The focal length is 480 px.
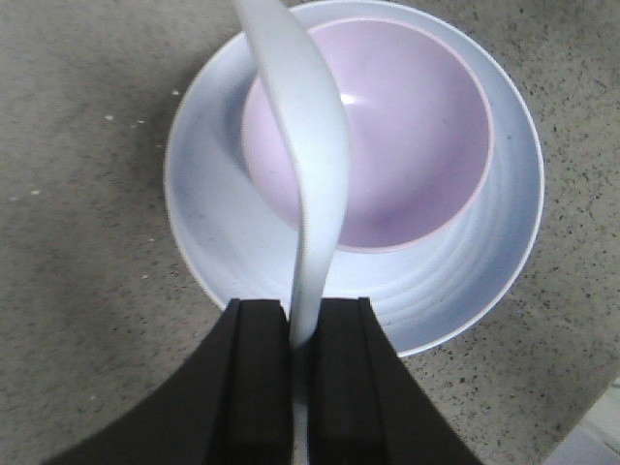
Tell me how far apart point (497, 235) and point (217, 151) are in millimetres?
180

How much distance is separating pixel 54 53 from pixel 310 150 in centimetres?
31.2

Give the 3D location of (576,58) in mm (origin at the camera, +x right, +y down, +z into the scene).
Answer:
(194, -107, 336)

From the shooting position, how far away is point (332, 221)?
0.340 feet

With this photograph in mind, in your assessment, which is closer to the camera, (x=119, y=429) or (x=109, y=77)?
(x=119, y=429)

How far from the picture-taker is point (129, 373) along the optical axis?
0.29 m

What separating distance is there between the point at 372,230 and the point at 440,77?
9.7 cm

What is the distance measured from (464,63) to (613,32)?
15.8 cm

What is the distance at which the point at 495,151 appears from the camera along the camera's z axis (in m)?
0.31

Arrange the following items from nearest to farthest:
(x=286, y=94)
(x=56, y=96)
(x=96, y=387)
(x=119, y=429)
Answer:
(x=119, y=429), (x=286, y=94), (x=96, y=387), (x=56, y=96)

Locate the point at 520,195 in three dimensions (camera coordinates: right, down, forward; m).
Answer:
(0.133, -0.011, 0.289)

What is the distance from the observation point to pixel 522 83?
0.33 metres

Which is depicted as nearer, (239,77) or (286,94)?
(286,94)

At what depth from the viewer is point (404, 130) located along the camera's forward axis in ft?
1.01

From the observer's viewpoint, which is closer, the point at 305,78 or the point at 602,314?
the point at 305,78

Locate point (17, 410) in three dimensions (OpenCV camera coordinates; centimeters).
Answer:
(-16.7, 11.8, 28.9)

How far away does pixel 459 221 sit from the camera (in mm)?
301

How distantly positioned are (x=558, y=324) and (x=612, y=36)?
20.8cm

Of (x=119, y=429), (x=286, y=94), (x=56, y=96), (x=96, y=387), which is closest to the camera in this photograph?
(x=119, y=429)

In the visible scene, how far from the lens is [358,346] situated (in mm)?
91

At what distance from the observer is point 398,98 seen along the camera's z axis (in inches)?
12.04

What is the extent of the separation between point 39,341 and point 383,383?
0.924ft

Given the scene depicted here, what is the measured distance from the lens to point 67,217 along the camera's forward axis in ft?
1.03
